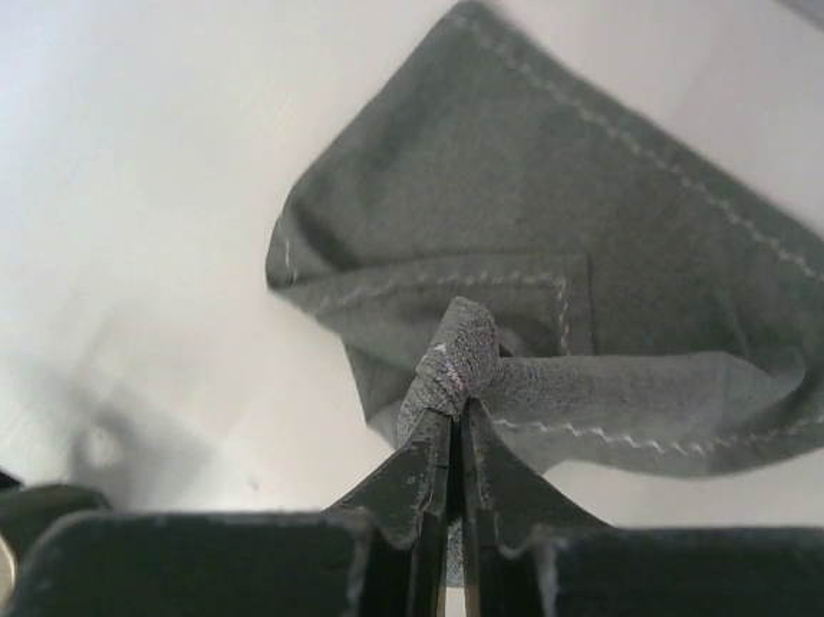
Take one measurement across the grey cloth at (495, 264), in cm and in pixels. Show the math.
Real size ≈ 39.7 cm
Endpoints: (328, 149), (780, 460)
Size in pixels = √((780 − 328)² + (460 − 149)²) = 549 px
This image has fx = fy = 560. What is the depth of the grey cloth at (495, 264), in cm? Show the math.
Depth = focal length × real size / size in pixels = 560 × 39.7 / 549 = 40.5 cm
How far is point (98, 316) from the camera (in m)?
0.40
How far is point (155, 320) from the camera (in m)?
0.40
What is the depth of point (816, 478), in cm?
40.8
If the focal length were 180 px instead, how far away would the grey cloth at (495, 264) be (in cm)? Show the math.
Depth = focal length × real size / size in pixels = 180 × 39.7 / 549 = 13.0 cm
